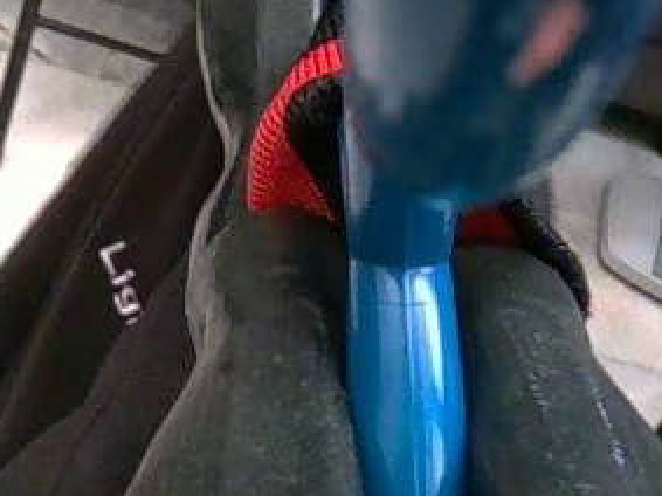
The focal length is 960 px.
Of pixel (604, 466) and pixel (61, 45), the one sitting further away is pixel (61, 45).
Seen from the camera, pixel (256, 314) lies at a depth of seven centimetres.
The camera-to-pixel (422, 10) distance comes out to seven centimetres.
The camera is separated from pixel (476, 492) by six centimetres.
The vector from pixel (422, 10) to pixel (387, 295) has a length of two centimetres.
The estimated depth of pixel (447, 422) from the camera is seven centimetres.
